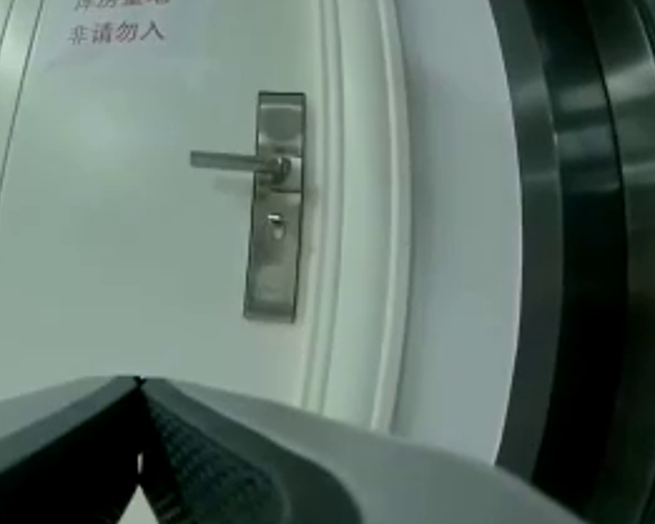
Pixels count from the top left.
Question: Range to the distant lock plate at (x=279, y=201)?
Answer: approximately 543 mm

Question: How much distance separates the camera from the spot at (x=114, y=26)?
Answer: approximately 500 mm

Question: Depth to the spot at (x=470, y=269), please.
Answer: approximately 562 mm

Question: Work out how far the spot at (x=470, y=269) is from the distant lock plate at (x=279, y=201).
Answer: approximately 277 mm

